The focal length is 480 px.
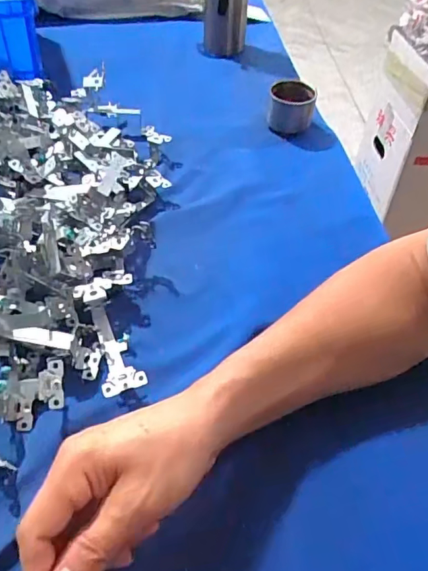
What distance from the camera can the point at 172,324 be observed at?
1.436ft

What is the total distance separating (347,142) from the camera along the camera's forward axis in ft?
6.29

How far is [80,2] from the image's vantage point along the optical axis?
0.90m

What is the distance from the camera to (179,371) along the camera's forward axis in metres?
0.40

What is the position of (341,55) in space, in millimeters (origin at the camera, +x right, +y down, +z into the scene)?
(645, -1168, 2428)

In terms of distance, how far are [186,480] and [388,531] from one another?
179mm

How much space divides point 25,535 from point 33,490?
2.96 inches

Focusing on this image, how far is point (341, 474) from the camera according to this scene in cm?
36.7

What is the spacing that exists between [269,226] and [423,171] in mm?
739

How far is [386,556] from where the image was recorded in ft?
1.19

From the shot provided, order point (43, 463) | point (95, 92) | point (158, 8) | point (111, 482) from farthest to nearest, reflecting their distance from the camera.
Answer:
point (158, 8) > point (95, 92) > point (43, 463) > point (111, 482)

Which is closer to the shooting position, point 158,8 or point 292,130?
point 292,130

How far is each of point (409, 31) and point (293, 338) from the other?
1100mm

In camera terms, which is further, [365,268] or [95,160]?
[95,160]

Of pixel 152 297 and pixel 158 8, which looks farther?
pixel 158 8

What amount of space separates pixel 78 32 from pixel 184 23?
0.653 feet

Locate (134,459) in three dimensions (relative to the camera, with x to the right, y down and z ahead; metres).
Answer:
(-0.045, 0.098, 0.278)

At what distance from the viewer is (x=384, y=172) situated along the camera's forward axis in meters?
1.20

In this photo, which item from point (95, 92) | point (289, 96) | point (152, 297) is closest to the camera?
point (152, 297)

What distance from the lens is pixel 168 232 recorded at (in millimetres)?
510

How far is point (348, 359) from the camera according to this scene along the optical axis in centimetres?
36.3

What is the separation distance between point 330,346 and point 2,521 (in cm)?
25.0

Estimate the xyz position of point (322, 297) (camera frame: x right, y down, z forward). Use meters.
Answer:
(0.086, 0.009, 0.386)
